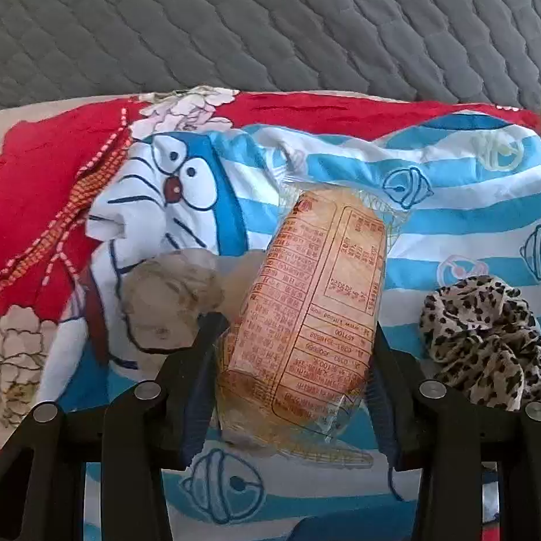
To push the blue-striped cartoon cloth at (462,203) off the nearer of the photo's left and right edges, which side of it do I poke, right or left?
left
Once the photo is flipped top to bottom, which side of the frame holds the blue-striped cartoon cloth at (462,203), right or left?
right
